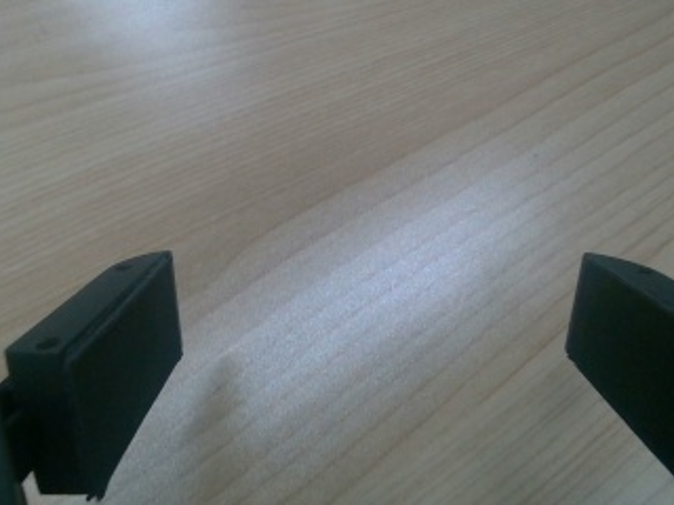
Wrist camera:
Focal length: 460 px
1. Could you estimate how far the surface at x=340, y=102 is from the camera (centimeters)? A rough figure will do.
17 centimetres
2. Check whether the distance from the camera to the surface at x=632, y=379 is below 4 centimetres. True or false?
false
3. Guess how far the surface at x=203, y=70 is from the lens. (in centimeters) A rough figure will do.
18 centimetres
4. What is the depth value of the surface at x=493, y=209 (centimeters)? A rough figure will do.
15 centimetres
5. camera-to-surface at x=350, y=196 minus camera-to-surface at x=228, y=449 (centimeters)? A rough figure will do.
4 centimetres
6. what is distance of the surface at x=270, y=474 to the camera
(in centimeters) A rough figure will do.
11 centimetres
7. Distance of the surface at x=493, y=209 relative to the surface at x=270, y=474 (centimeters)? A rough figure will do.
10 centimetres
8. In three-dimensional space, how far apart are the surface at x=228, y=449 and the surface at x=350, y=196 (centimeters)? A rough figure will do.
8 centimetres
